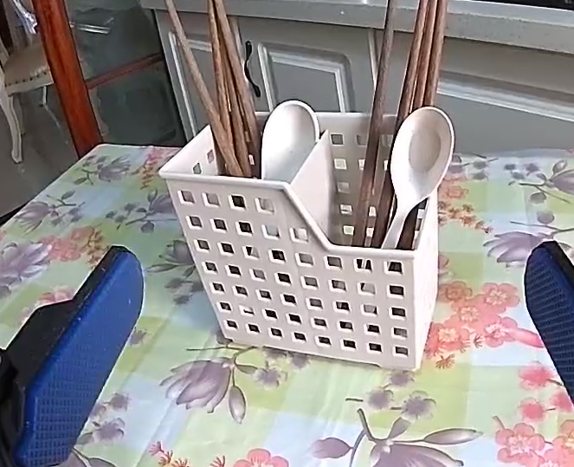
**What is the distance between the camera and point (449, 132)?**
It's about 27.0cm away.

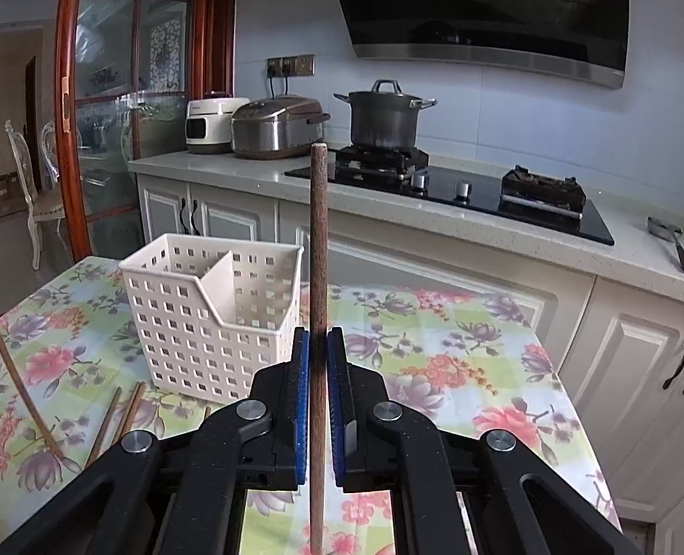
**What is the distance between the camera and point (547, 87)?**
It's about 89.8cm away.

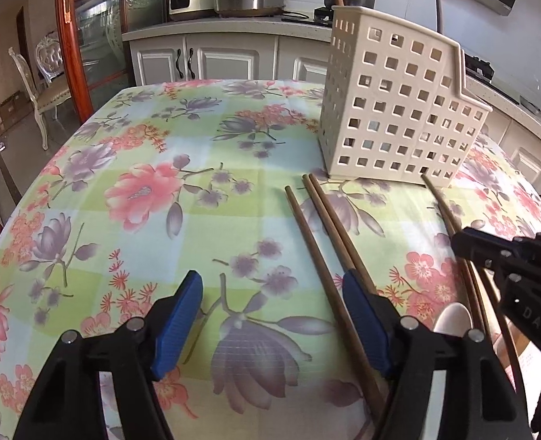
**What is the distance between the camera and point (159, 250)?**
It's about 16.2cm away.

